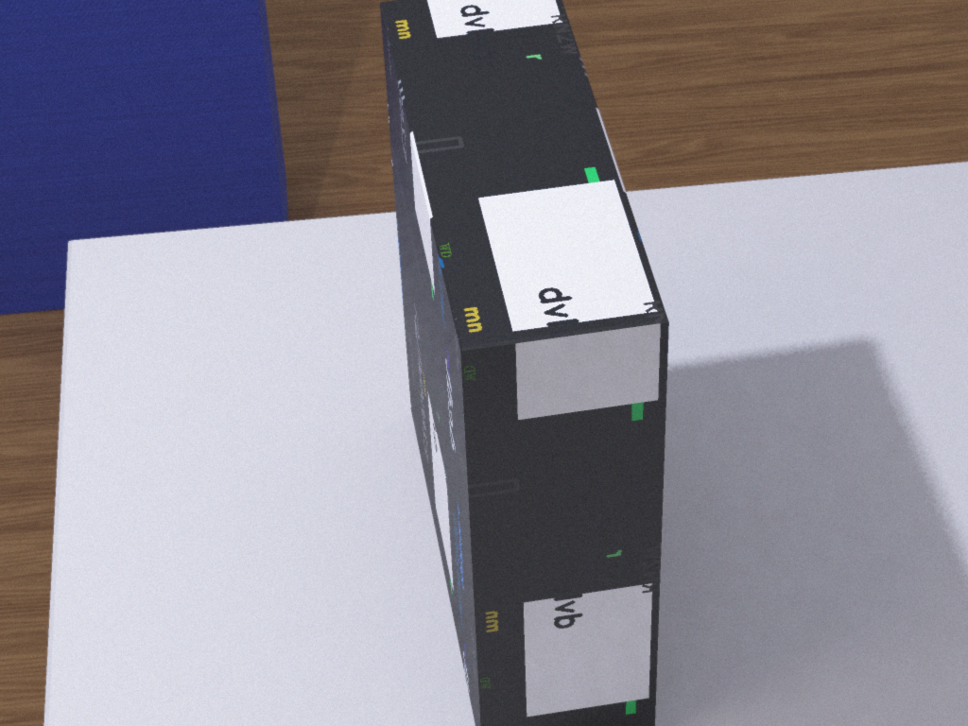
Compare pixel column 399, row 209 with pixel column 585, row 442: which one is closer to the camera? Pixel column 585, row 442
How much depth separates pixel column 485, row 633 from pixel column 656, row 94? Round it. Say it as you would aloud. Sixty-eight inches
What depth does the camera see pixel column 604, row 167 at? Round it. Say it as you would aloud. Twenty-seven inches
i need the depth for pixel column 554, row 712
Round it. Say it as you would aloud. Twenty-nine inches
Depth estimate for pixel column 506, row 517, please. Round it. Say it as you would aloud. Twenty-six inches
